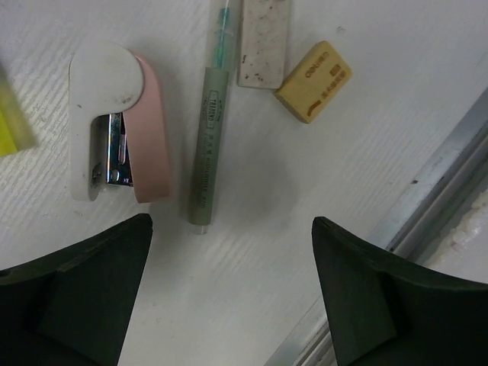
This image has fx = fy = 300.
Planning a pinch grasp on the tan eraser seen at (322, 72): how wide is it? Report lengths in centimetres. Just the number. 2.2
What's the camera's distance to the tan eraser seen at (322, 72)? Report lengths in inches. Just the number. 5.4
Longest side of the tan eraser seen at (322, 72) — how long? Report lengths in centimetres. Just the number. 3.3
